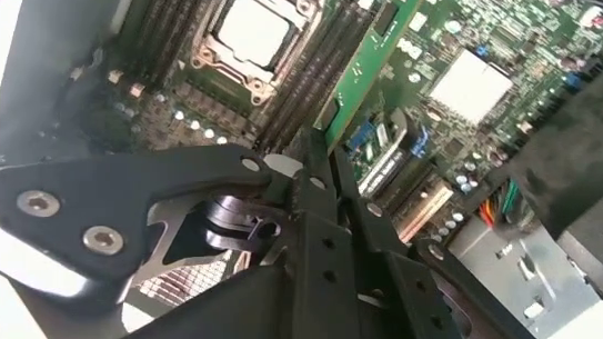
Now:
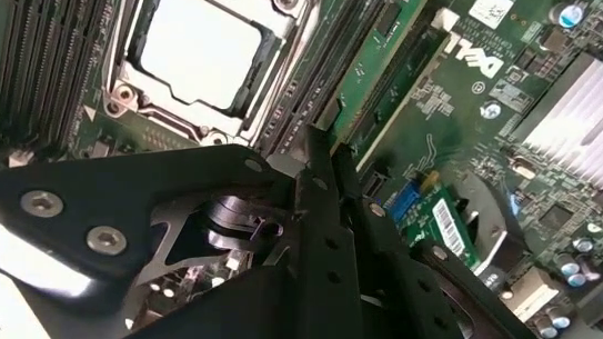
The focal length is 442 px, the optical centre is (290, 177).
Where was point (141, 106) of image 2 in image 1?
[214, 61]
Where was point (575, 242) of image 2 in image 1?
[466, 164]
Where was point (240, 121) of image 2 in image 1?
[271, 74]
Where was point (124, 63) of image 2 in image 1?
[208, 36]
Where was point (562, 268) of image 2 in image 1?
[457, 179]
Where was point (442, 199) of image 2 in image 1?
[382, 123]
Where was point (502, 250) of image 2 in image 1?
[403, 139]
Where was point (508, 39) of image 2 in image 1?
[424, 37]
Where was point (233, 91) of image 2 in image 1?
[270, 56]
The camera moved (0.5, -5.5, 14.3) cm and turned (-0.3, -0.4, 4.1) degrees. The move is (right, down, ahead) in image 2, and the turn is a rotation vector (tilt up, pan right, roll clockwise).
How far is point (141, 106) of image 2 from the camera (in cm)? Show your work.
Match in image 1: (214, 61)
Lens distortion: small
Corrected for the turn = (214, 61) rotated by (0.3, 0.4, -4.1) degrees = (209, 64)
Shift in x = 209 - 141 = 68 px
Pixels from centre = 209 - 290 = -81 px
Depth = (focal length * move right - pixels from centre * move ahead) / shift = (442 * 0.5 - (-81) * 14.3) / 68 = (221 - (-1158.3)) / 68 = 1379.3 / 68 = 20.3 cm
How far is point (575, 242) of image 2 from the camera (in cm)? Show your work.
Match in image 1: (466, 164)
Lens distortion: small
Corrected for the turn = (466, 164) rotated by (0.3, 0.4, -4.1) degrees = (468, 149)
Shift in x = 468 - 575 = -107 px
Pixels from centre = 468 - 290 = 178 px
Depth = (focal length * move right - pixels from centre * move ahead) / shift = (442 * 0.5 - 178 * 14.3) / (-107) = (221 - 2545.4) / (-107) = -2324.4 / (-107) = 21.7 cm
